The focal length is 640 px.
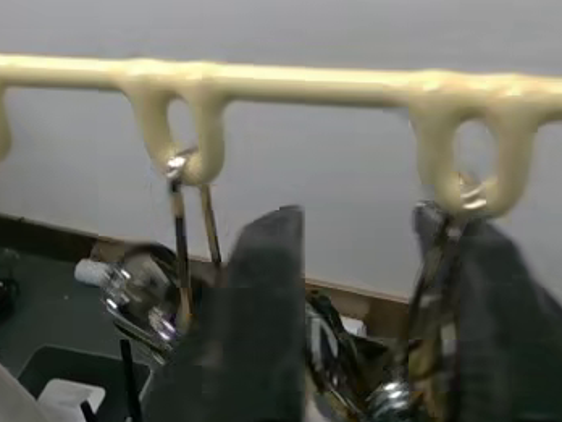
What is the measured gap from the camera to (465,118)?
8.7 centimetres

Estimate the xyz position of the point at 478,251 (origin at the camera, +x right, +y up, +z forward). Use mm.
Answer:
(27, -5, 85)

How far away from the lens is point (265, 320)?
2.92 inches

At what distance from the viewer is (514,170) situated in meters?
0.090

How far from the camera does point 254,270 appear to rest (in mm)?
85

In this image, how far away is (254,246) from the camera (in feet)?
0.301

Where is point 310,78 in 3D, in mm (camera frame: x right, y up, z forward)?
(5, 20, 92)

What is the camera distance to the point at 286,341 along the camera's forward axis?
0.235 feet

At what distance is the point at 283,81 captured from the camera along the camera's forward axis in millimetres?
94

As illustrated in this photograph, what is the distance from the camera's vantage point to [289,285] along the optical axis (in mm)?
82

